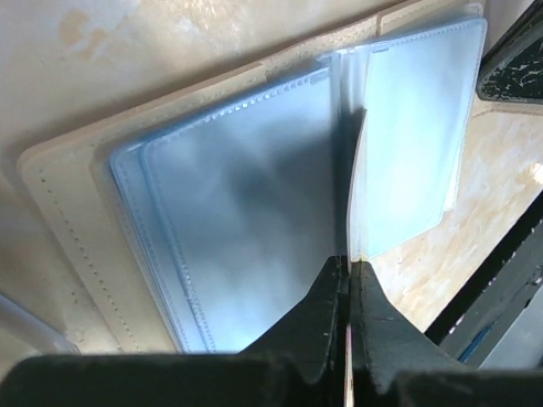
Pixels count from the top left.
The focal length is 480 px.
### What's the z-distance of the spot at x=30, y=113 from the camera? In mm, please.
102 mm

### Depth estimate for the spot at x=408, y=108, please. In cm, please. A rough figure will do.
16 cm

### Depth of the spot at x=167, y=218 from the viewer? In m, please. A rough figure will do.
0.13 m

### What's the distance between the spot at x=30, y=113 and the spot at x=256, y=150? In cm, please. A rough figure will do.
5 cm

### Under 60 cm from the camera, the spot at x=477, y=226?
Yes

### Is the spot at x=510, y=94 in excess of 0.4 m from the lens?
No

